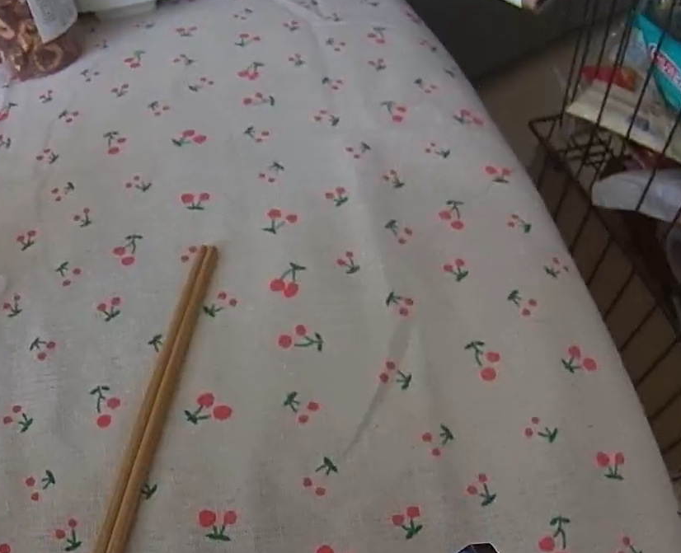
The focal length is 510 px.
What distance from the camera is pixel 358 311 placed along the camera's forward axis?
25.5 centimetres

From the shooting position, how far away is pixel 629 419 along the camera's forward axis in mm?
230

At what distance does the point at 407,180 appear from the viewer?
302 millimetres

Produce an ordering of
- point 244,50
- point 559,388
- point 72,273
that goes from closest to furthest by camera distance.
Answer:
point 559,388, point 72,273, point 244,50

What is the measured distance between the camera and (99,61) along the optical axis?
35.6 cm

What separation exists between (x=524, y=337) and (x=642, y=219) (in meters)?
0.248

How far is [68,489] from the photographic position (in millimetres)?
200

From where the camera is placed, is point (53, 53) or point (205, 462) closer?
point (205, 462)

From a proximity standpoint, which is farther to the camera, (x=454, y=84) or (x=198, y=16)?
(x=198, y=16)

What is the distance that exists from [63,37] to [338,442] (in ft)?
0.997

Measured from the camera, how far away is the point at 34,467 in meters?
0.204

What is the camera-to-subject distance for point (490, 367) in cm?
24.1

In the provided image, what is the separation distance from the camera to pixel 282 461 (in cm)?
21.4

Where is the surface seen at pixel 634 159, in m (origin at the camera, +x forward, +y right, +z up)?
(0.418, 0.225, 0.095)

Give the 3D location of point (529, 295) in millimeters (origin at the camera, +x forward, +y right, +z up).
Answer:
(263, 85, -6)

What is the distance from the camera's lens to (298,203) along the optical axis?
0.948ft

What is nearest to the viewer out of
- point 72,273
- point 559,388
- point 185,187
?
point 559,388

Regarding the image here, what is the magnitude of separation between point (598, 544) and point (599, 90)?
359mm

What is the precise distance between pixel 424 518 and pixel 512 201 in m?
0.166

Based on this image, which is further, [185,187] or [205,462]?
[185,187]

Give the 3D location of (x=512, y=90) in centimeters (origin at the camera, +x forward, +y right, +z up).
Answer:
(84.3, 25.8, 27.8)

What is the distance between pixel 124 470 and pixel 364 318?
11.5 cm

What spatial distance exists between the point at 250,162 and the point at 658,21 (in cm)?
28.0
